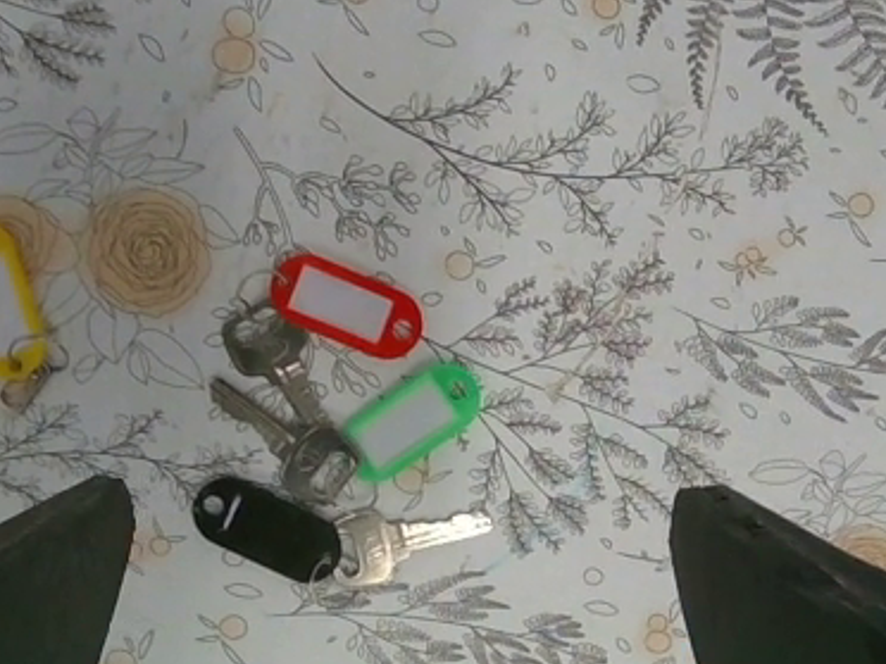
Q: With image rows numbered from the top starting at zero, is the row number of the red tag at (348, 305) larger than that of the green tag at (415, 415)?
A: No.
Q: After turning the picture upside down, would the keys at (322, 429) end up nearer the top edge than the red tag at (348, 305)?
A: Yes.
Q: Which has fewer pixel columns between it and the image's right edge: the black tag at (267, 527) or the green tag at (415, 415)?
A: The green tag.
